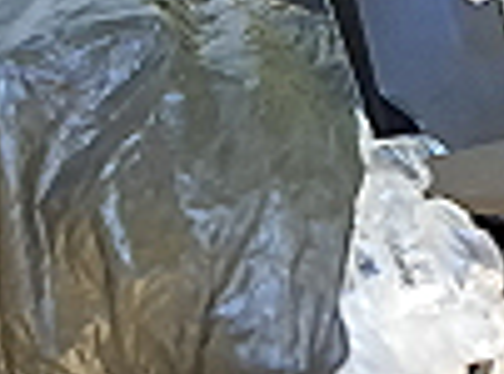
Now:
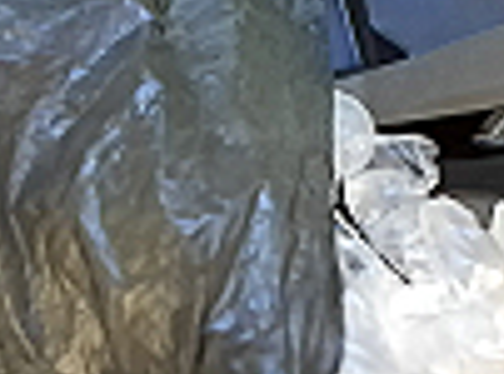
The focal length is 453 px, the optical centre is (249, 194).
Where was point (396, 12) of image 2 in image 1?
[403, 79]
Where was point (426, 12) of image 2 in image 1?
[432, 77]
